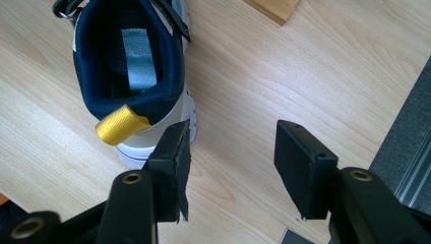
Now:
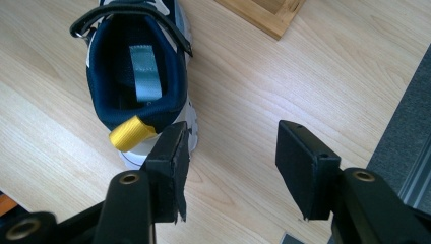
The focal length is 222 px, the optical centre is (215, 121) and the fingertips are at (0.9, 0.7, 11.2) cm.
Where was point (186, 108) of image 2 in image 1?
[183, 97]
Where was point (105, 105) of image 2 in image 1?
[94, 93]
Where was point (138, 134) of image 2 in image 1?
[129, 125]
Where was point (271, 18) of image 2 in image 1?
[276, 1]
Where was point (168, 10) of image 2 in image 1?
out of view
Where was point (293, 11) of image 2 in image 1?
out of view
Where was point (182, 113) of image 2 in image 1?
[179, 103]
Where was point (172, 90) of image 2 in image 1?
[167, 78]
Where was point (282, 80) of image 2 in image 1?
[285, 69]
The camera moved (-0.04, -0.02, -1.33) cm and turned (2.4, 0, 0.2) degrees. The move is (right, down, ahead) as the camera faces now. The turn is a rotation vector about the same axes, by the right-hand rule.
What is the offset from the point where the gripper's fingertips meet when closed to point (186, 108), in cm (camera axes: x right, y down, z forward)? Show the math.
In image 1: (183, 97)
Lens distortion: small
Corrected for the turn = (183, 97) rotated by (-2.4, 0, -0.2) degrees = (183, 106)
Shift in x = 183 - 186 = -3 px, too small to triangulate
Depth ≈ 20.2 cm
Right of the camera = (x - centre x) * depth / focal length = (186 - 215) * 20.2 / 222 = -2.6 cm
Down from the camera = (y - centre y) * depth / focal length = (108 - 121) * 20.2 / 222 = -1.2 cm
Offset = (right, down, depth) - fingertips = (-2.6, -1.2, 20.2) - (0.9, 0.7, 11.2) = (-3.5, -1.9, 9.0) cm
Between the fingers? no
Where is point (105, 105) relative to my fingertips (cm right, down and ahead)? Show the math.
In image 1: (94, 93)
Lens distortion: small, but there's too little parallax to triangulate reliably
Depth ≈ 15.7 cm
Right of the camera = (x - centre x) * depth / focal length = (105 - 215) * 15.7 / 222 = -7.8 cm
Down from the camera = (y - centre y) * depth / focal length = (105 - 121) * 15.7 / 222 = -1.1 cm
Offset = (right, down, depth) - fingertips = (-7.8, -1.1, 15.7) - (0.9, 0.7, 11.2) = (-8.7, -1.8, 4.5) cm
Between the fingers? no
